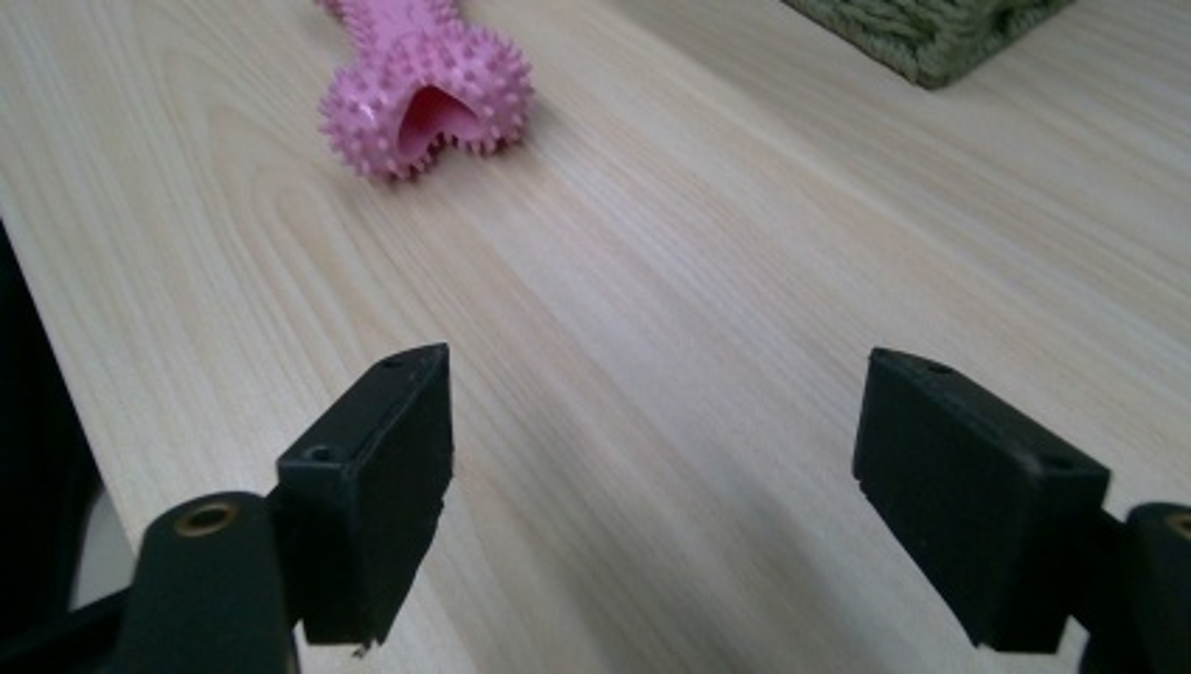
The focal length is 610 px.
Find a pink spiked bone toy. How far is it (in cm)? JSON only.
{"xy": [431, 88], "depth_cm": 17.0}
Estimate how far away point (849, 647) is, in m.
0.113
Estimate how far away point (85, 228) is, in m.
0.180
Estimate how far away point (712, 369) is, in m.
0.143
